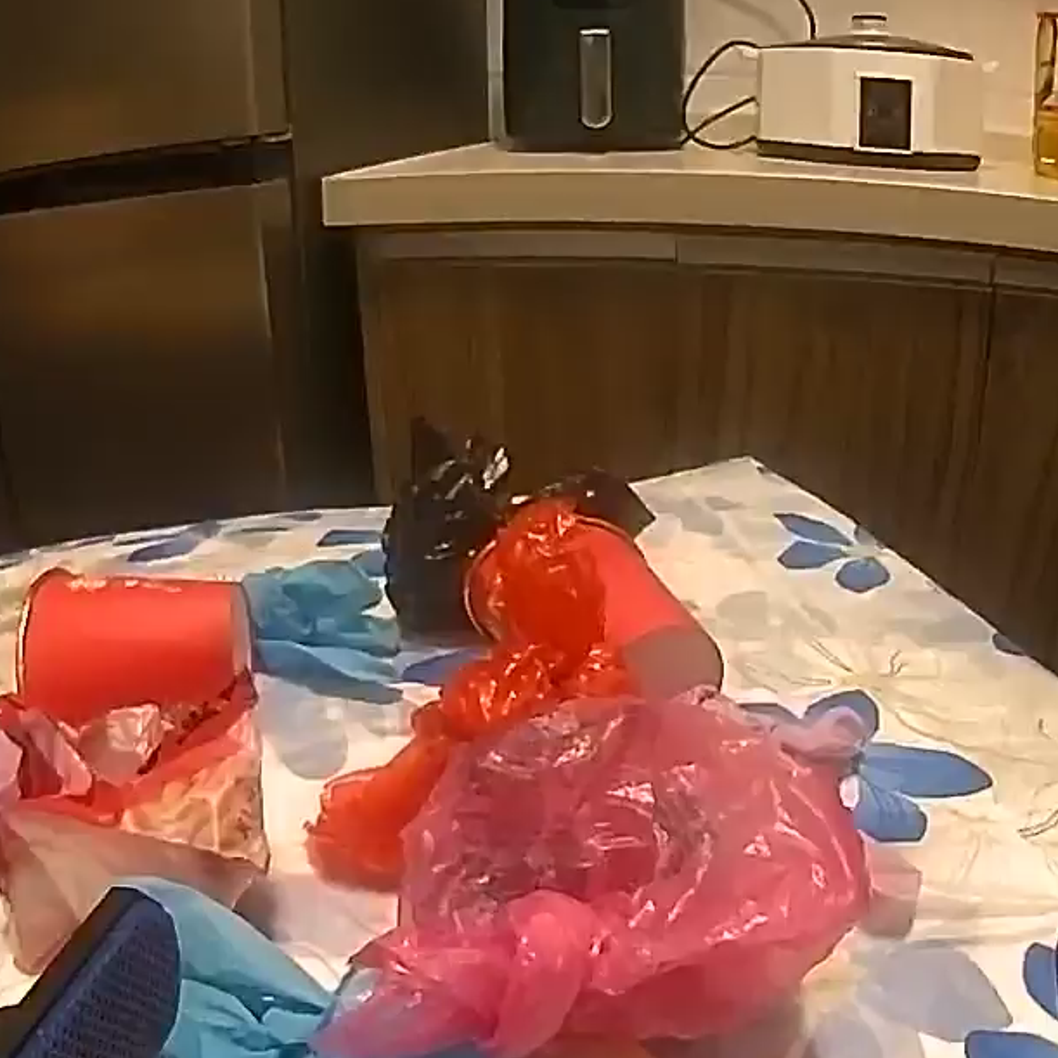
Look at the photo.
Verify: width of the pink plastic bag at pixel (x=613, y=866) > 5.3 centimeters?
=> Yep.
